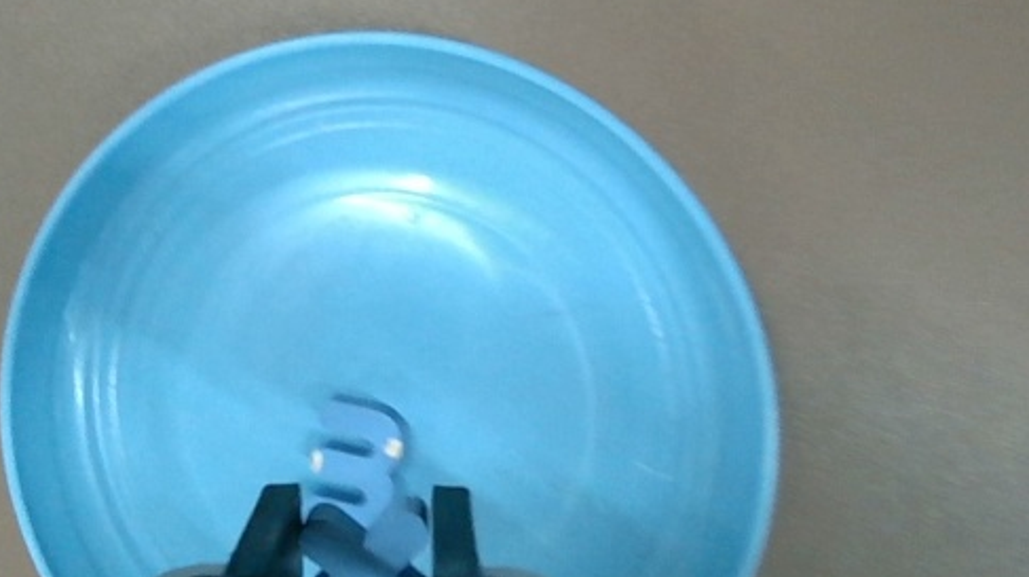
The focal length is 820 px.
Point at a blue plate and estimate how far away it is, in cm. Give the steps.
Location: (404, 222)
Endpoints: (11, 317), (762, 340)
Size in pixels = √((762 - 11)² + (340 - 317)²) = 751 px
Real size ≈ 19.1 cm
Distance from the camera = focal length × real size / size in pixels = 820 × 19.1 / 751 = 20.9 cm
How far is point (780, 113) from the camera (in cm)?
21.0
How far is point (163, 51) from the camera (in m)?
0.233
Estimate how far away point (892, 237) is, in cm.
20.8
